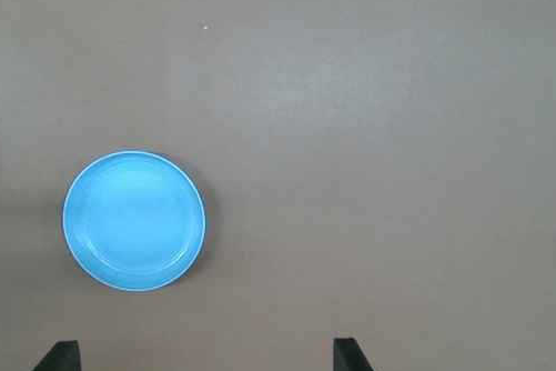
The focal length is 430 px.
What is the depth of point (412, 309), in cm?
62.6
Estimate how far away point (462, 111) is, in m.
0.588
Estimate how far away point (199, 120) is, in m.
0.593
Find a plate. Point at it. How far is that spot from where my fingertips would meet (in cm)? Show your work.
Where the fingertips would meet: at (207, 347), depth ≈ 16.4 cm
Plate: at (134, 221), depth ≈ 60.5 cm
Ahead = object depth - fingertip depth = 60.5 - 16.4 = 44.1 cm
Right of the fingertips ≈ -13.1 cm
Down from the fingertips ≈ -1.6 cm
Distance = sqrt(ahead^2 + right^2 + down^2) = sqrt(44.1^2 + (-13.1)^2 + (-1.6)^2) = 46.0 cm
